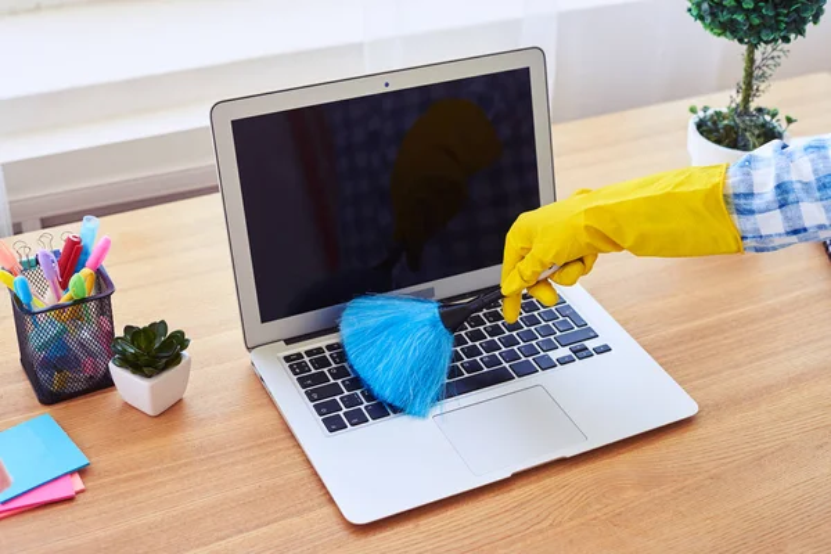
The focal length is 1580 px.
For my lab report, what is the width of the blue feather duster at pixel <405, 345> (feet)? Maybe 0.3 feet.
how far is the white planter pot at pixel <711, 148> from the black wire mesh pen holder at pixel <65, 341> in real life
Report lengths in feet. They're about 2.2 feet apart.
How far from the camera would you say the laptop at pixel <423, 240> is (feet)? The depth is 4.6 feet.
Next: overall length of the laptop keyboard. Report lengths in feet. Roughly 0.8 feet.
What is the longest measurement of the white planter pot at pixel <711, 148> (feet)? Estimated 0.3 feet.
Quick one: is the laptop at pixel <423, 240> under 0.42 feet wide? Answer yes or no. No
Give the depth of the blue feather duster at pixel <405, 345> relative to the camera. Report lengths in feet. About 4.3 feet.
